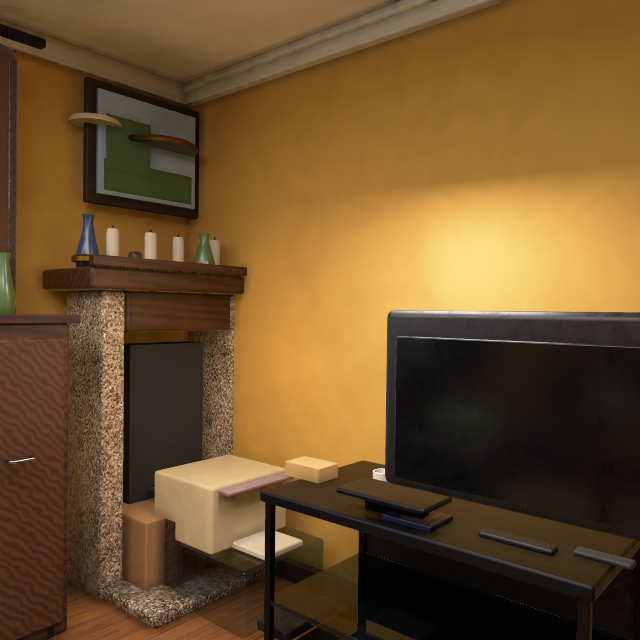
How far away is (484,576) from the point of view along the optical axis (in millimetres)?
2314

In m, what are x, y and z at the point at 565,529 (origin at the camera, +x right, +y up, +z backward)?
(0.756, -0.645, -1.863)

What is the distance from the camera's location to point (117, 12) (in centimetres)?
273.1

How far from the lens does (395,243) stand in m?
2.691

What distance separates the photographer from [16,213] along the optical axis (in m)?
2.699

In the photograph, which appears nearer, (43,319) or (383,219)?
(43,319)

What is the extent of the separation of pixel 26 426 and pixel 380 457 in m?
1.490

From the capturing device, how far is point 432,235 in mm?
2569

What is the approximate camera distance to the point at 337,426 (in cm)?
290.9

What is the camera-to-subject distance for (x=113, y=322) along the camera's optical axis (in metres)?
2.821

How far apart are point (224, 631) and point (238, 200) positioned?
84.24 inches

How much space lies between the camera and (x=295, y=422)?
3.087 metres

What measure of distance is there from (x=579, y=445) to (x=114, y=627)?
6.948 feet

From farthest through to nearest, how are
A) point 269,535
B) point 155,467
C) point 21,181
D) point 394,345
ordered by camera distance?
point 155,467 > point 21,181 > point 269,535 > point 394,345

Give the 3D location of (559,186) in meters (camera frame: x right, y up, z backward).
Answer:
(0.881, 0.491, -2.225)

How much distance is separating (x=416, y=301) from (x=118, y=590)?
1904 mm

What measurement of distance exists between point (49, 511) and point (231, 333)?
4.299 feet

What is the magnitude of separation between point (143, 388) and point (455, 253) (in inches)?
66.73

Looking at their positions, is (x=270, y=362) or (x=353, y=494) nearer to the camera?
(x=353, y=494)

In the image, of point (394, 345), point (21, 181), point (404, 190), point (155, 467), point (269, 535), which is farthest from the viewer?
point (155, 467)

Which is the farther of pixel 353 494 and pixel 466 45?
pixel 466 45

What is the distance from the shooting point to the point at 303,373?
305.0cm

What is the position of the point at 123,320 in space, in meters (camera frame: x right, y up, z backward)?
(-0.930, -0.002, -2.863)
